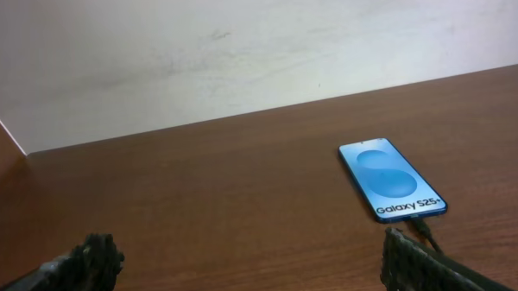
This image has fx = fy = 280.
Which way should I jog the tool to line it up with the phone, left or right? Right.
What's the forward offset of the phone from the fingertips along the tool axis, in inches? 7.6 in.
